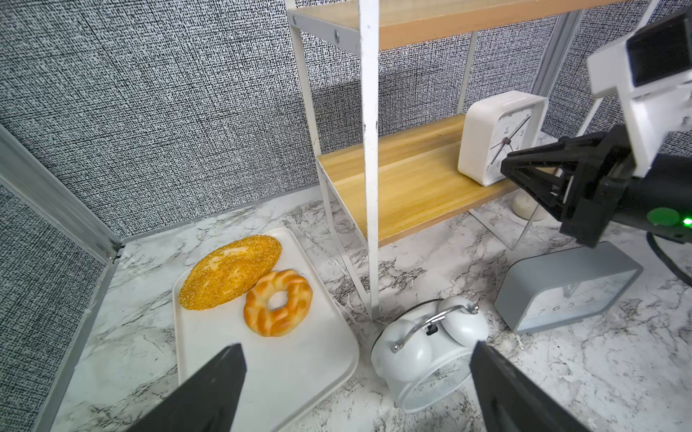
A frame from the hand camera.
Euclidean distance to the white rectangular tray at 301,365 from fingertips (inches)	10.7
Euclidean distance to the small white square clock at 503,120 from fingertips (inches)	10.7
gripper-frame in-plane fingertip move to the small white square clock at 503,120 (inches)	right 6.3 / up 2.4
